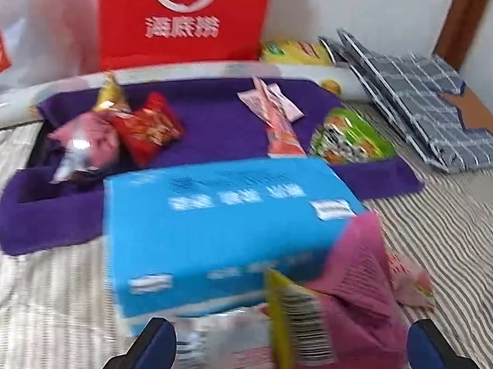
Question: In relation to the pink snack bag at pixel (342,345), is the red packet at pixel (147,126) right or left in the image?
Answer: Left

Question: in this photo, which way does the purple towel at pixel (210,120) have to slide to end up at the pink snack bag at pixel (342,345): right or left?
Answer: Right

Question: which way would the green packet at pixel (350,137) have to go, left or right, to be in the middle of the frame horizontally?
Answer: Left

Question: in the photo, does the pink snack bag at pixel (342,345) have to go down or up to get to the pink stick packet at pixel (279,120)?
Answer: Up

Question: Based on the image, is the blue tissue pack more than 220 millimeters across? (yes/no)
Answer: No

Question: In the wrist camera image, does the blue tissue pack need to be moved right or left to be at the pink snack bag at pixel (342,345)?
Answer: Right

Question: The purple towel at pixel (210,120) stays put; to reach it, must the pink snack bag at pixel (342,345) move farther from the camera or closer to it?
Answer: Farther

